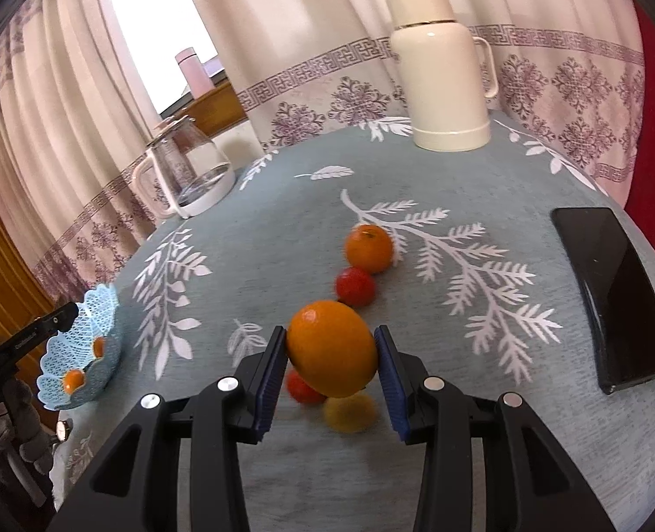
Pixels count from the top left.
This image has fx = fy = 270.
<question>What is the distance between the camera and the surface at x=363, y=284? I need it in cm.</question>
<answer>18.6 centimeters</answer>
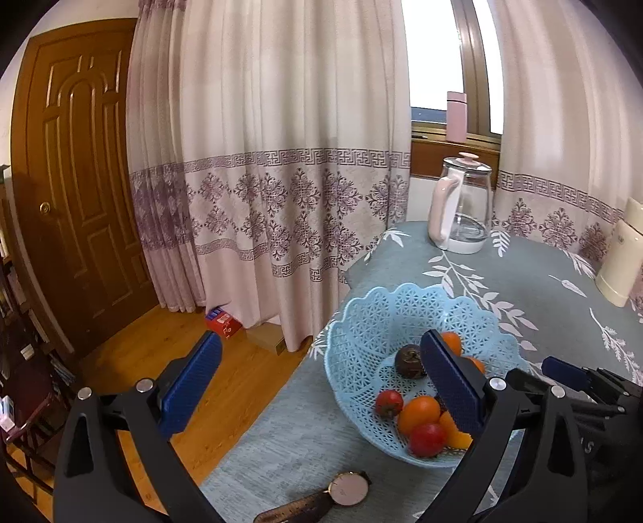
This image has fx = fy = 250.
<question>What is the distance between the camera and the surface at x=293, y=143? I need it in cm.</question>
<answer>72.3 centimeters</answer>
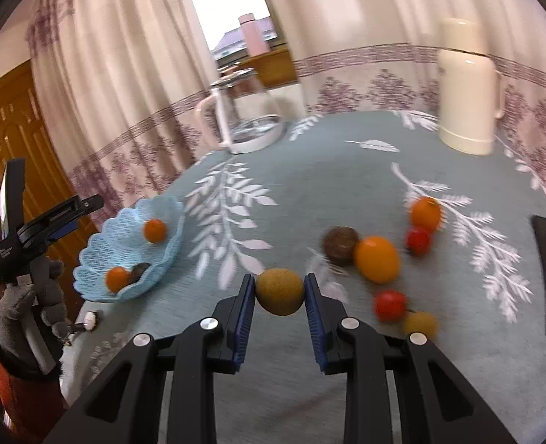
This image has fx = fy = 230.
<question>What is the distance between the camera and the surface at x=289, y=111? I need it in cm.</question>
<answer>66.7 centimeters</answer>
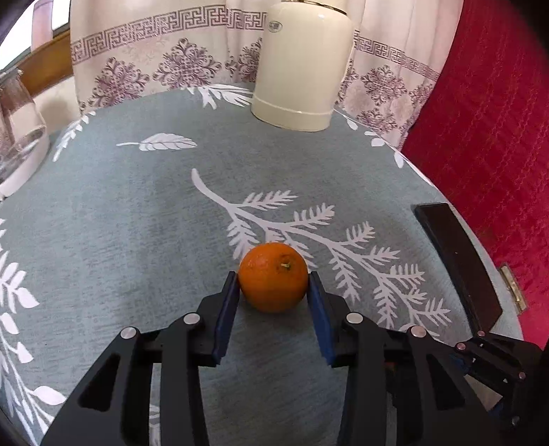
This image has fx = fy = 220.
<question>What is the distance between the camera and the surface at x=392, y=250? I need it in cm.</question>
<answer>16.8 centimeters</answer>
